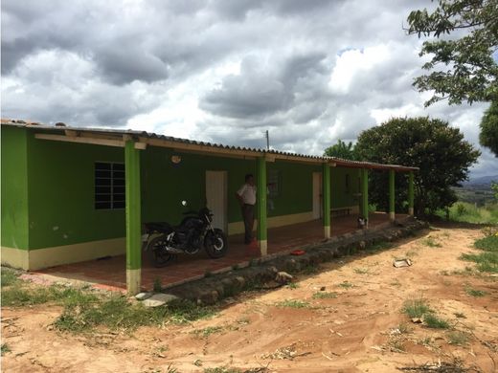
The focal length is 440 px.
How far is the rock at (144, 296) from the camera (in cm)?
624.2
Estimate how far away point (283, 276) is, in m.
8.266
